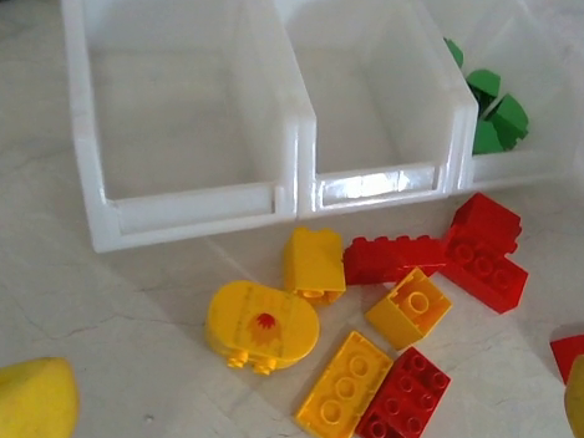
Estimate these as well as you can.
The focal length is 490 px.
Operator: Distance, the spot at <147, 166> to the spot at <257, 324>?
1) 137 millimeters
2) 215 millimeters
Robot: 1
Operator: Which of these two is further from the camera: the spot at <407, 431>, the spot at <147, 166>?
1) the spot at <407, 431>
2) the spot at <147, 166>
Robot: 2
Operator: Depth estimate for the spot at <351, 162>, please.
1) 377 millimeters
2) 540 millimeters
3) 263 millimeters
Robot: 1
Operator: Which one is closer to the lens, the spot at <544, 139> or the spot at <257, 324>, in this image?
1) the spot at <257, 324>
2) the spot at <544, 139>
Robot: 1
Operator: I need the actual distance from the spot at <351, 162> to the spot at <13, 130>, not the on-screen one.
1) 343 millimeters
2) 500 millimeters
3) 161 millimeters
4) 235 millimeters
Robot: 4
Operator: What's the camera's distance to the spot at <132, 270>?
1) 303 millimeters
2) 535 millimeters
Robot: 1
